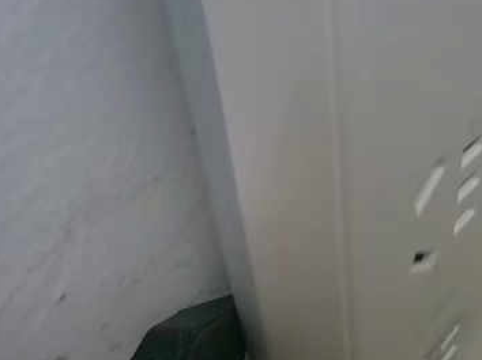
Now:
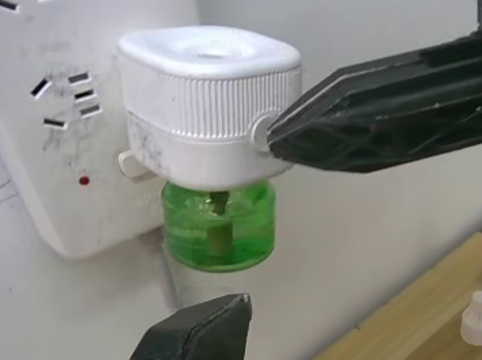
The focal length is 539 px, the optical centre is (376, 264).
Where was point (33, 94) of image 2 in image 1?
out of view
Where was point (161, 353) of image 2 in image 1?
on the gripper
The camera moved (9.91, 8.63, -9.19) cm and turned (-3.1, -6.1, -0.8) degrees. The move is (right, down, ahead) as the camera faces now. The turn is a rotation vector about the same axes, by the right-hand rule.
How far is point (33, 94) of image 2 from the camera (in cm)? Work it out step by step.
Match in image 1: out of view, so can't triangulate
Estimated depth ≈ 19.2 cm
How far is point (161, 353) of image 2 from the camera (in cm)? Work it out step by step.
Match in image 1: it moves with the camera, so can't triangulate
Estimated depth ≈ 7.2 cm
